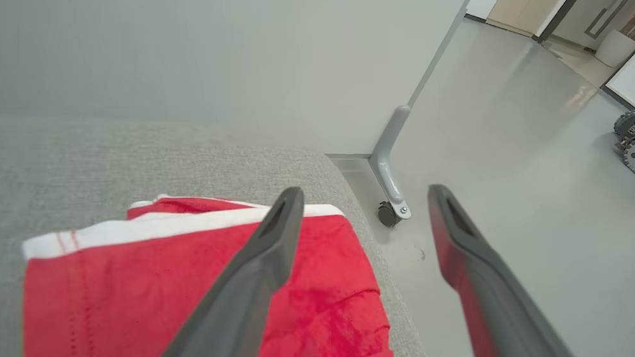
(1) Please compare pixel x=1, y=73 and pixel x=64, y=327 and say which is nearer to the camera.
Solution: Pixel x=64, y=327
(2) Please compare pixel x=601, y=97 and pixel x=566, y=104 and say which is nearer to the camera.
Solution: Pixel x=566, y=104
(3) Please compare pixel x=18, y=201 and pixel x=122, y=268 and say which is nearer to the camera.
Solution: Pixel x=122, y=268
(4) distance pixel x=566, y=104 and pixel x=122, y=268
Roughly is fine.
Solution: 278 centimeters
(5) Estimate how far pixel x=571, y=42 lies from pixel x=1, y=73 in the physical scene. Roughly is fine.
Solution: 465 centimeters
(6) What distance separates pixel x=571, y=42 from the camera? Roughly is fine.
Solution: 327 centimeters
